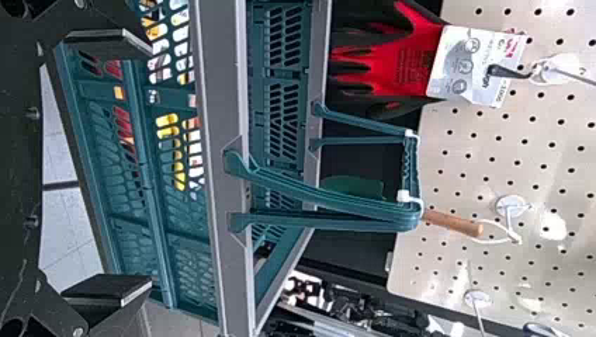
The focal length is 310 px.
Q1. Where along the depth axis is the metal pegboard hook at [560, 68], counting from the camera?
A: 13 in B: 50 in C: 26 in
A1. A

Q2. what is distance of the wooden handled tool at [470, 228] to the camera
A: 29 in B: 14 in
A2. B

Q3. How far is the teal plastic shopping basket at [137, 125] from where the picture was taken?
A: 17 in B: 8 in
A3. B

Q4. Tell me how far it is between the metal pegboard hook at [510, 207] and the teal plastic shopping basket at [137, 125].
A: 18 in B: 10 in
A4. A

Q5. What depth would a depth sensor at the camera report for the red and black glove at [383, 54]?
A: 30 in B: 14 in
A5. B

